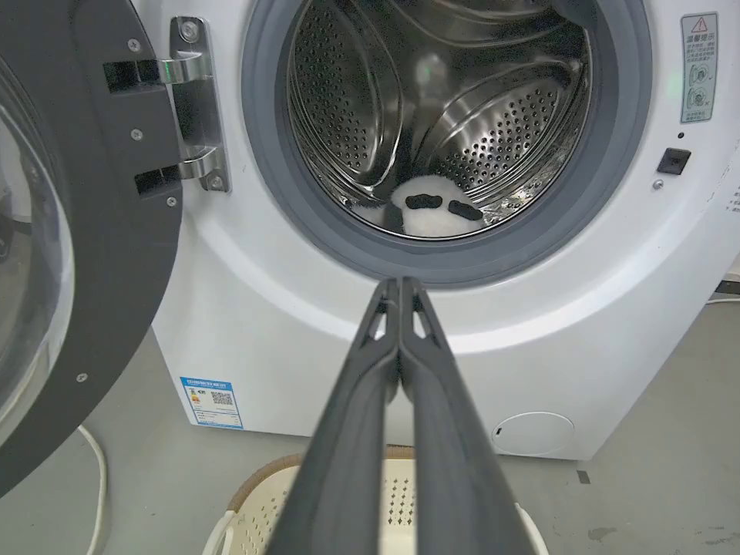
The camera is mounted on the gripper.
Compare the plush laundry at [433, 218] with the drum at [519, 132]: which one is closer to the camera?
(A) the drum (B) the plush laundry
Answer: (B)
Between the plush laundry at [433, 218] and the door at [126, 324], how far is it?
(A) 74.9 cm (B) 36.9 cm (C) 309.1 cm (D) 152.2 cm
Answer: (B)
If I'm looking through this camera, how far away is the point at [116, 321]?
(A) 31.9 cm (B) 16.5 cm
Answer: (A)
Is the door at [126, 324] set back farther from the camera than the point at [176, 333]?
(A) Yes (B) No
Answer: (B)
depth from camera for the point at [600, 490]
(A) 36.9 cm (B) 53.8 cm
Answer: (B)
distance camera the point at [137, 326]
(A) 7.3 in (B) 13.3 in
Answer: (B)
